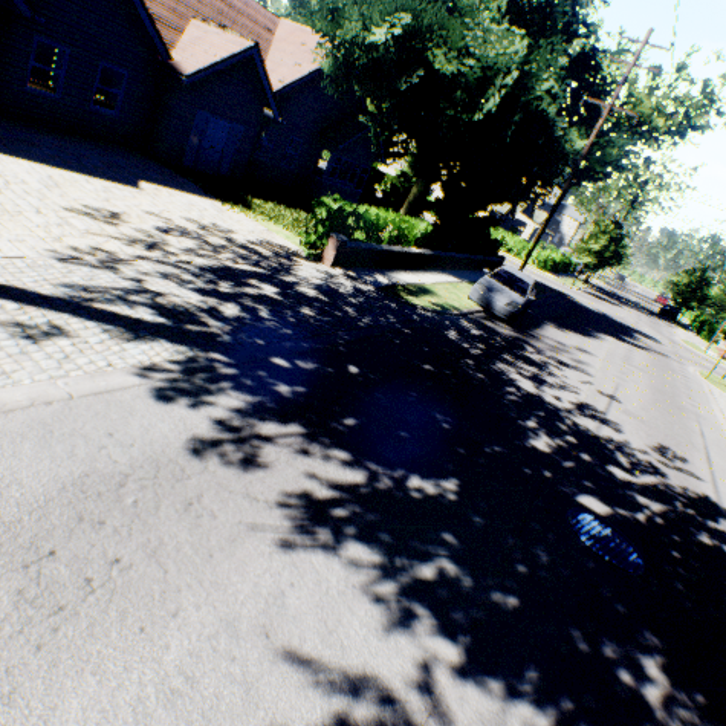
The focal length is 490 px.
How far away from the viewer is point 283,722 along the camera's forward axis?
353cm

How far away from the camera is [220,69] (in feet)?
58.3

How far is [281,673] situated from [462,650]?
1730 mm

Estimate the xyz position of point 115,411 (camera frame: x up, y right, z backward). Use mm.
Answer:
(-503, -2675, -5420)

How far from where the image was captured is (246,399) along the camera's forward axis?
6.64m

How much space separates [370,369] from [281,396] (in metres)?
2.51

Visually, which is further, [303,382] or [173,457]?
[303,382]

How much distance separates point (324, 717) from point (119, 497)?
8.00 ft

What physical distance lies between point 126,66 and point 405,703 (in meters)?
19.7

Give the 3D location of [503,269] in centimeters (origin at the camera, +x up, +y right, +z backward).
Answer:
(370, 550, -1872)

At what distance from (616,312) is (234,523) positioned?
134ft

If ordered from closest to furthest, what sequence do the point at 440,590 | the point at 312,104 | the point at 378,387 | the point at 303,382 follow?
the point at 440,590, the point at 303,382, the point at 378,387, the point at 312,104

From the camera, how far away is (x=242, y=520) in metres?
4.85

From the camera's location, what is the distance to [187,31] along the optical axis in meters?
18.2

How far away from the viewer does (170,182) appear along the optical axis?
15773 millimetres

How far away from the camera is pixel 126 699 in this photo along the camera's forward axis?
3.27m

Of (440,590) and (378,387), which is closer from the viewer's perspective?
(440,590)

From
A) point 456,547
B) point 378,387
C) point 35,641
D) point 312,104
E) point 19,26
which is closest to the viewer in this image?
point 35,641

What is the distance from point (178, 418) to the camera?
5752mm

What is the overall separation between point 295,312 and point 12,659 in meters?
7.39

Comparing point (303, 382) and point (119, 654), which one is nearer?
point (119, 654)

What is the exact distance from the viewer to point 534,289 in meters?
19.6

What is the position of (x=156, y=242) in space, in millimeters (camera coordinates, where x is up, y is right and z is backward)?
(2646, -4453, -10466)
